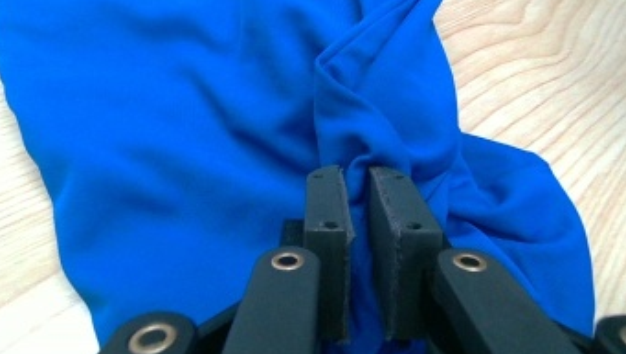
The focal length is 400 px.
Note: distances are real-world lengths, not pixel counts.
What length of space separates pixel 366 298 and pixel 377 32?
81 mm

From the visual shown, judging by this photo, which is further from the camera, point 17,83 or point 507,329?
point 17,83

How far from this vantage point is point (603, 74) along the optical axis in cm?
18.5

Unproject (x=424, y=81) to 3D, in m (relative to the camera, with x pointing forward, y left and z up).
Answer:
(0.121, -0.034, 0.029)

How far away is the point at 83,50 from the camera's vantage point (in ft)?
0.423

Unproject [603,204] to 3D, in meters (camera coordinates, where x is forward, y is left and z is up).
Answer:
(0.141, -0.105, -0.010)

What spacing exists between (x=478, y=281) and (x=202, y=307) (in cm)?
5.5

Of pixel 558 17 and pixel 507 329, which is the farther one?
pixel 558 17

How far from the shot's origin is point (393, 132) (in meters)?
0.105

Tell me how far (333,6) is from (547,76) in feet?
0.346

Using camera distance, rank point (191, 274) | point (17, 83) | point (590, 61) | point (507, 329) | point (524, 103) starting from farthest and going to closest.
point (590, 61)
point (524, 103)
point (17, 83)
point (191, 274)
point (507, 329)

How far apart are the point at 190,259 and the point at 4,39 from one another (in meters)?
0.101

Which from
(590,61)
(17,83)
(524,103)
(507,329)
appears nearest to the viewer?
(507,329)

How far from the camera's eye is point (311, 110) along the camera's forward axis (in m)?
0.124

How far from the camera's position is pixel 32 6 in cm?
13.7

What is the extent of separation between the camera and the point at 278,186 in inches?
4.10

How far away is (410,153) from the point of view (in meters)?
0.110

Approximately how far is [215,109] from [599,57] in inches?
7.43

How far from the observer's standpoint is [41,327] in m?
0.096

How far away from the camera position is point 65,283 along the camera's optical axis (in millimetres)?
94

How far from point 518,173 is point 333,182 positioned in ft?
0.190

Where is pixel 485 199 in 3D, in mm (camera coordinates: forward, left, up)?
(108, -47, -6)

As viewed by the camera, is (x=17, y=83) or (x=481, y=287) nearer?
(x=481, y=287)
